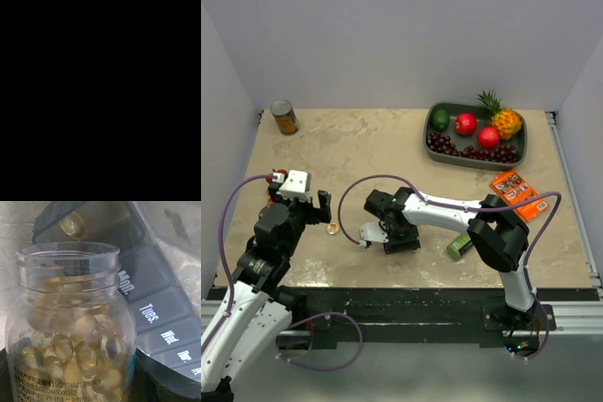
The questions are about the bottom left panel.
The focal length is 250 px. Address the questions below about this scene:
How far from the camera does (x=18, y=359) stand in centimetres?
8.6

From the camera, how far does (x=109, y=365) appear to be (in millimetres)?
88

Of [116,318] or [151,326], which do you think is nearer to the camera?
[116,318]

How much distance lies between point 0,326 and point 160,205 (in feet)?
0.399

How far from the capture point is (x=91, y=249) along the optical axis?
0.097m

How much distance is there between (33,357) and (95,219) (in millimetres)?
58

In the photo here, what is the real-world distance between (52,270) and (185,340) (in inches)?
3.85

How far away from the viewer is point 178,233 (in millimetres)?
125

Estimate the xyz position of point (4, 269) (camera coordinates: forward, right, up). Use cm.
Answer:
(12.7, -5.1, 1.7)

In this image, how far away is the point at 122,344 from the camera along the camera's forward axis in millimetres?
94

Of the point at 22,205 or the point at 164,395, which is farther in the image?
the point at 22,205

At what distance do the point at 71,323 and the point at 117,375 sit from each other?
0.087ft

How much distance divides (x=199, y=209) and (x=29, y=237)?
0.262 ft

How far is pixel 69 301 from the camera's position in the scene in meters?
0.086

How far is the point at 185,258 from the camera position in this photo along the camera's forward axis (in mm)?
138

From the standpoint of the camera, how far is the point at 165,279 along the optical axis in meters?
0.117

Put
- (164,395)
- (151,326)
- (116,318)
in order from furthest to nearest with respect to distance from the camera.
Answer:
(151,326) > (116,318) > (164,395)

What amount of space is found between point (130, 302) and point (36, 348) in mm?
58

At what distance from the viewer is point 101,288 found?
0.090 metres

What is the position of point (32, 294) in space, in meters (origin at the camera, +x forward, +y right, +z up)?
(0.088, -0.025, 0.003)

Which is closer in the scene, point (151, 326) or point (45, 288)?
point (45, 288)

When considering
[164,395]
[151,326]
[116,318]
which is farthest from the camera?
[151,326]

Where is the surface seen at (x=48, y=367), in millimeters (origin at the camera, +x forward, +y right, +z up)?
(82, -18, -23)
